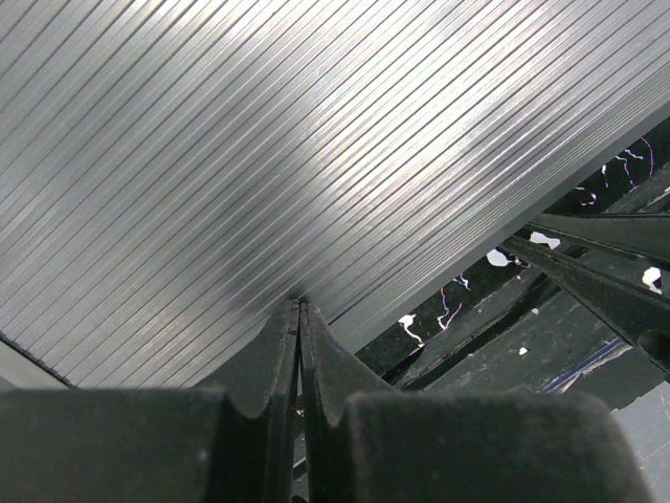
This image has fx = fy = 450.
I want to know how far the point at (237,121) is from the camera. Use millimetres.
Approximately 149 millimetres
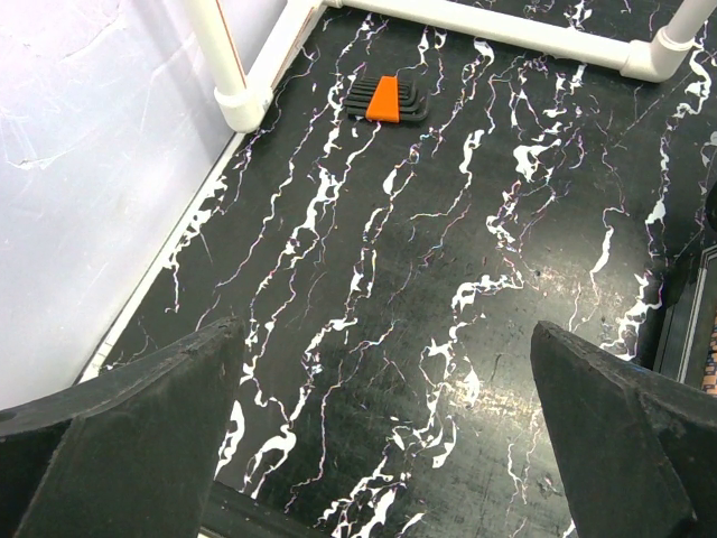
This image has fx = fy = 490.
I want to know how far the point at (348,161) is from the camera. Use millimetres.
Approximately 453 millimetres
